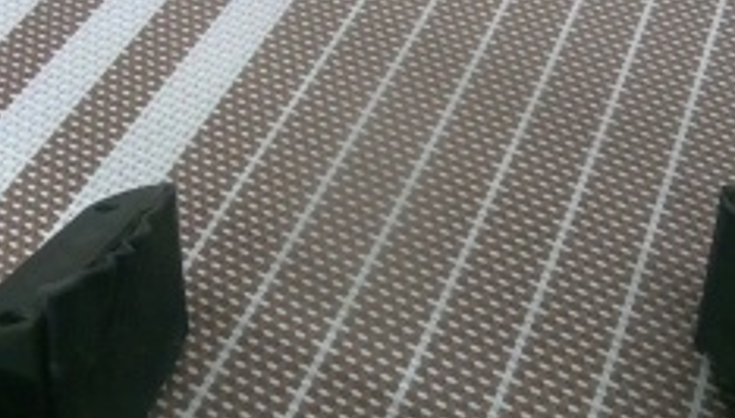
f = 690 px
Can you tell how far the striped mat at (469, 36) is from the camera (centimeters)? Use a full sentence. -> Seen from the camera, the striped mat at (469, 36) lies at a depth of 12.9 cm.
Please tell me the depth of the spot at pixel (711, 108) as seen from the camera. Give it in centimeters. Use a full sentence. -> Measured from the camera, the spot at pixel (711, 108) is 12.1 cm away.
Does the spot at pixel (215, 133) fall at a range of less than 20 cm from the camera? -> yes
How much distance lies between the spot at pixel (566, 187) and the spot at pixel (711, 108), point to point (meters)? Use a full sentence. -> The direct distance between the spot at pixel (566, 187) and the spot at pixel (711, 108) works out to 0.033 m.
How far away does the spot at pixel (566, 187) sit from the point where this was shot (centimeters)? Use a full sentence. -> Relative to the camera, the spot at pixel (566, 187) sits at a depth of 11.4 cm.
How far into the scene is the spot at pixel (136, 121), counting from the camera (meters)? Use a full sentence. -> The range from the camera to the spot at pixel (136, 121) is 0.121 m.
